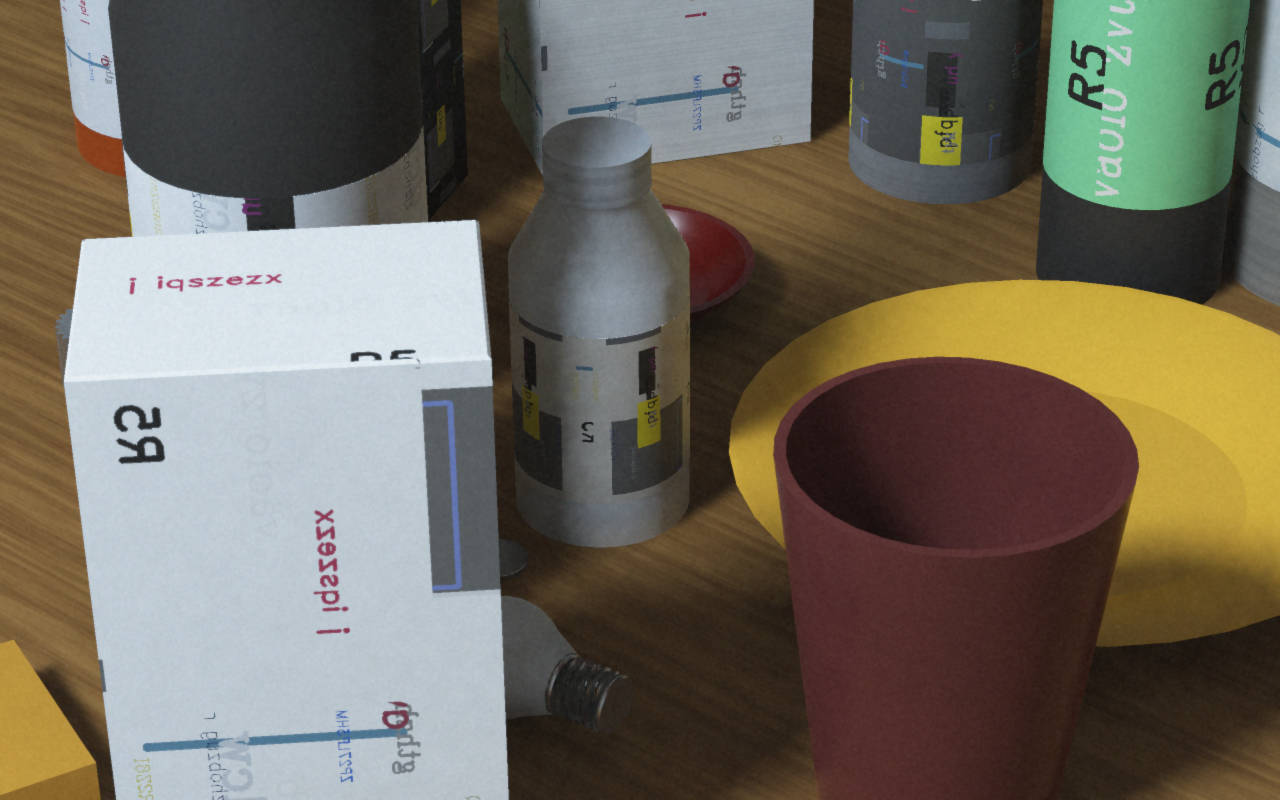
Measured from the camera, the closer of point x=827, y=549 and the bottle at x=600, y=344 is point x=827, y=549.
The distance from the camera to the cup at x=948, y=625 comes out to 72.4 cm.
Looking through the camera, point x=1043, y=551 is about 71.3 cm away.
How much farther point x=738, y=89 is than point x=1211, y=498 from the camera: 17.7 cm.
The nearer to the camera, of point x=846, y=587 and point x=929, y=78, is point x=846, y=587.
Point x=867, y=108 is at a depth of 106.4 cm.
